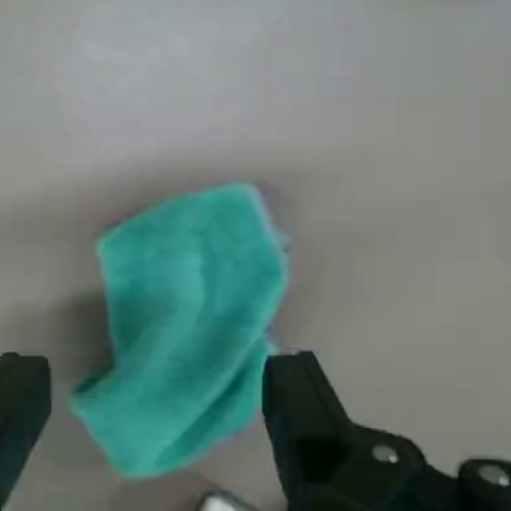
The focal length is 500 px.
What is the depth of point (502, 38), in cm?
26.9
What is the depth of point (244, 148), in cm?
26.9
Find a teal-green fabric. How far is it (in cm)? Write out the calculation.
Pixel: (195, 274)
Edge pixels: (157, 474), (204, 191)
Size in the image = √((204 − 157)² + (474 − 191)²) = 287 px
True size ≈ 14.6 cm
Distance = focal length × true size ÷ size in the image = 500 × 14.6 ÷ 287 = 25.4 cm
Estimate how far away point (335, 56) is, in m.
0.265
